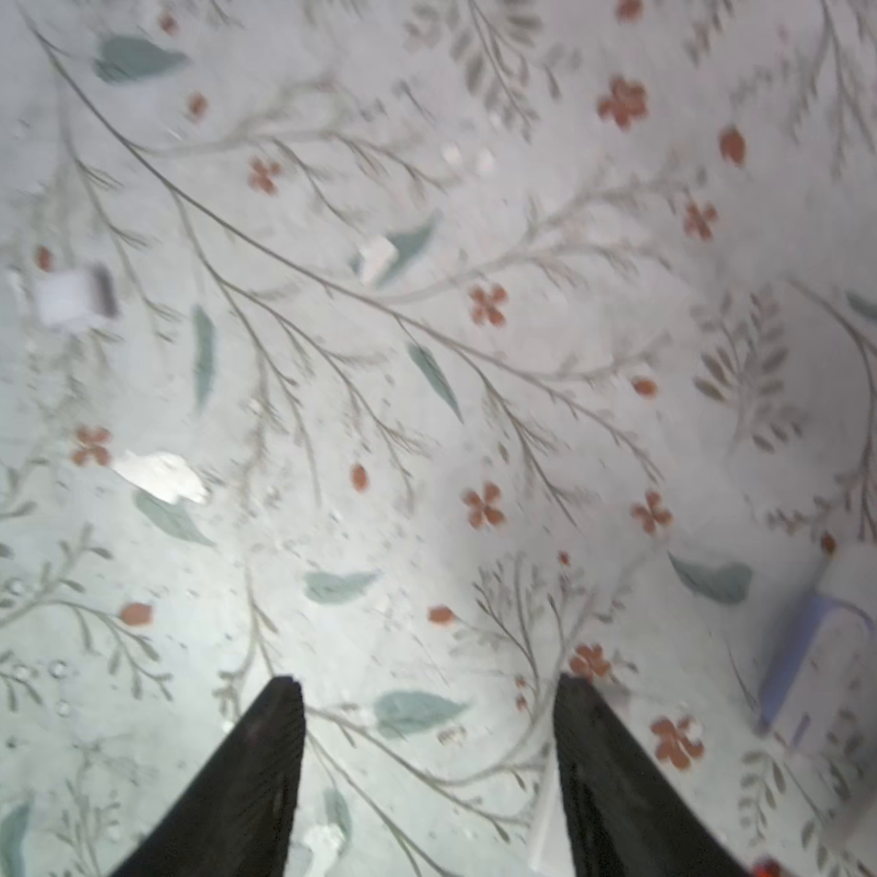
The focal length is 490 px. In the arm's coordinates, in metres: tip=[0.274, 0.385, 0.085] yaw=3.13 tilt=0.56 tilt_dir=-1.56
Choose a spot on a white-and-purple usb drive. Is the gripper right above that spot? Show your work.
White-and-purple usb drive: pixel (826, 645)
Where the gripper would land: (434, 617)
Error right in the image ≈ 0.119 m
Error up in the image ≈ -0.005 m
Image right, in the arm's axes = (cos(yaw), sin(yaw)) = (cos(3.13), sin(3.13)) = (-1.000, 0.012)
Image up, in the arm's axes = (-sin(yaw), cos(yaw)) = (-0.012, -1.000)
Move = error right × image right + error up × image up = 0.119 × (-1.000, 0.012) + (-0.005) × (-0.012, -1.000) = (-0.119, 0.006) m
Target = tip + move = (0.274, 0.385) + (-0.119, 0.006) = (0.155, 0.391) m
Length of the move = √((-0.119)² + 0.006²) = 0.119 m
Lined up (within 0.02 m)? 0.119 ≥ 0.02, so no
